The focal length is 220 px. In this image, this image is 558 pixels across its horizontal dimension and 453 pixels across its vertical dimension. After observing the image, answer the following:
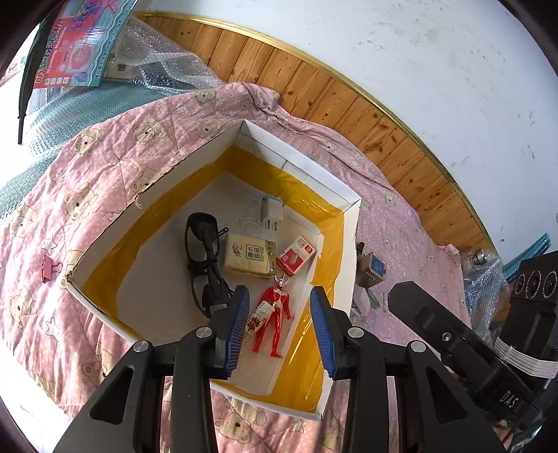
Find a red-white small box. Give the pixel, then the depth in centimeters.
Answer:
(295, 256), 33.6 centimeters

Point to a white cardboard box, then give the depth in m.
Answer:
[307, 176], 0.320 m

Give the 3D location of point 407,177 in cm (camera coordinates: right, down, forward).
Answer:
(42.1, -19.2, 59.3)

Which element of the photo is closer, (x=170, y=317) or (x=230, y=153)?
(x=170, y=317)

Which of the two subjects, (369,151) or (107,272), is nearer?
(107,272)

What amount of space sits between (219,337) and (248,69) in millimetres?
683

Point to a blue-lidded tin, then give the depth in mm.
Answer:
[375,268], 367 mm

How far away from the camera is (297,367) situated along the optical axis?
205mm

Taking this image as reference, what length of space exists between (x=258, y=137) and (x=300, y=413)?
0.34 metres

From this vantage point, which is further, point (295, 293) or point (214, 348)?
point (295, 293)

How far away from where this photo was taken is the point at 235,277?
28.4 centimetres

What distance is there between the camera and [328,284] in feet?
0.87

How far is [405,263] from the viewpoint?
52.0cm

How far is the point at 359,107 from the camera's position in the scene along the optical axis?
495 millimetres

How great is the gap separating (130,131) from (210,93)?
0.748 feet

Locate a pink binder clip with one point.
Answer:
[48, 268]

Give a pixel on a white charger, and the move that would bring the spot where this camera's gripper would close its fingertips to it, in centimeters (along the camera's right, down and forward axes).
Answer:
(272, 212), offset (-1.0, -7.4, 22.3)

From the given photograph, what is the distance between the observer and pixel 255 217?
357 millimetres

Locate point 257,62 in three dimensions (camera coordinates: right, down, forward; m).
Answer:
(-0.064, -0.506, 0.471)

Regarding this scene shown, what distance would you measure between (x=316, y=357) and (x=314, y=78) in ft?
2.07

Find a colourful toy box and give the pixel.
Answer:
(76,45)

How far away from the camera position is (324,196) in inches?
13.24

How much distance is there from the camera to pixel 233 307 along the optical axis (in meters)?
0.10
